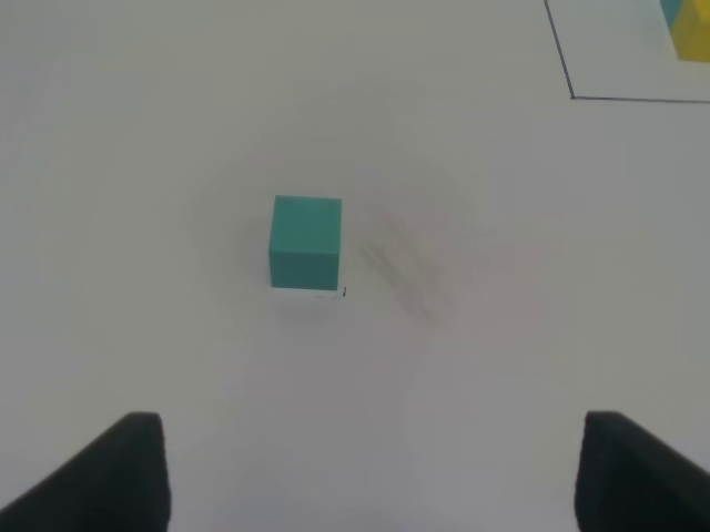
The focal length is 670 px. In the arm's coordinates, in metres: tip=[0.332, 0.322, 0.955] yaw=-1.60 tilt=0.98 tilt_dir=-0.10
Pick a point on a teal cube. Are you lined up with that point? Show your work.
Teal cube: at (304, 243)
Where the gripper would land if lowered straight down: below the picture
Gap right in the picture ≈ -0.013 m
Gap up in the picture ≈ 0.175 m
Picture right, in the arm's axes = (cos(yaw), sin(yaw)) = (cos(-1.60), sin(-1.60)) = (-0.029, -1.000)
Picture up, in the arm's axes = (-sin(yaw), cos(yaw)) = (1.000, -0.029)
Move = gap right × picture right + gap up × picture up = -0.013 × (-0.029, -1.000) + 0.175 × (1.000, -0.029) = (0.175, 0.008) m
New position = tip + move = (0.332, 0.322) + (0.175, 0.008) = (0.507, 0.330) m
Length of the move = √(0.175² + 0.008²) = 0.175 m
Lined up (within 0.02 m)? 0.175 ≥ 0.02, so no
